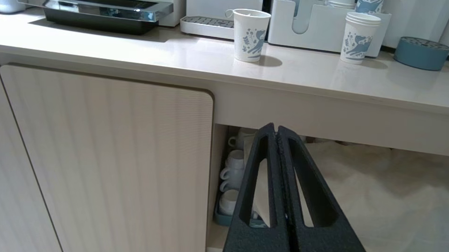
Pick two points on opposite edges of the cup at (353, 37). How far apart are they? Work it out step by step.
True size ≈ 5.9 cm
Endpoints: (344, 35), (371, 41)
Size in pixels = √((371 − 344)² + (41 − 35)²) = 28 px
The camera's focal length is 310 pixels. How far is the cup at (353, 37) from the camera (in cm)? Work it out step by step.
Depth = focal length × true size / size in pixels = 310 × 5.9 / 28 = 65.3 cm
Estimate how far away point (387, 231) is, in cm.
82.9
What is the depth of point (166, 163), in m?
0.649
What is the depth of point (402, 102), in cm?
54.9
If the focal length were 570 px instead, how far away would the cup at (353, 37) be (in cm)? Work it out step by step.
Depth = focal length × true size / size in pixels = 570 × 5.9 / 28 = 120.1 cm
